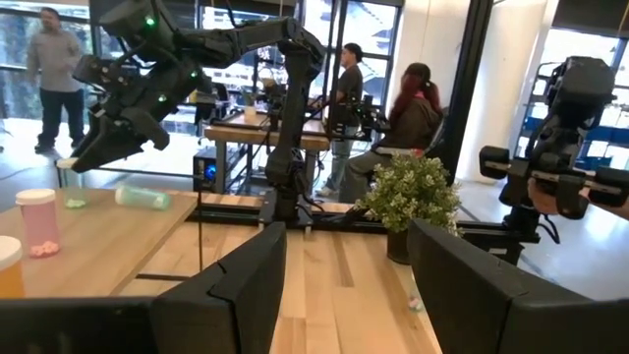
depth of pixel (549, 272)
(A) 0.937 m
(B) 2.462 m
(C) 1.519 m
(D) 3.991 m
(B) 2.462 m
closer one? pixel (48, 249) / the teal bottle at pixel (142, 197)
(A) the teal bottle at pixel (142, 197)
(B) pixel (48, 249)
(B) pixel (48, 249)
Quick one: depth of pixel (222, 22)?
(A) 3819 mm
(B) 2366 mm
(A) 3819 mm
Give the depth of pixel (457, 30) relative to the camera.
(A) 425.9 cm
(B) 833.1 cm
(A) 425.9 cm
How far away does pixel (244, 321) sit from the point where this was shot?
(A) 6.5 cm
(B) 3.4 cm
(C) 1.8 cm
(A) 6.5 cm
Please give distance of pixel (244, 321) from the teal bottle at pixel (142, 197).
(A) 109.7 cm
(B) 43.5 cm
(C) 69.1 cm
(B) 43.5 cm
